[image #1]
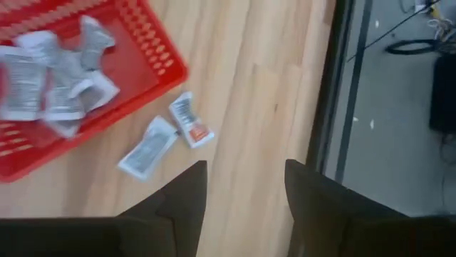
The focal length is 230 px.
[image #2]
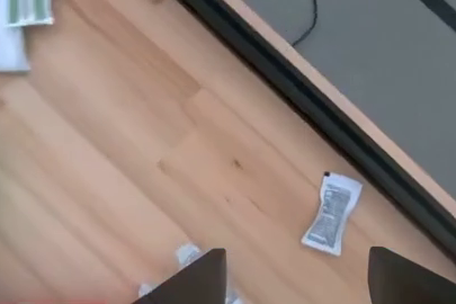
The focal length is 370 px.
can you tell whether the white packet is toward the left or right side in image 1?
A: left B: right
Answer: A
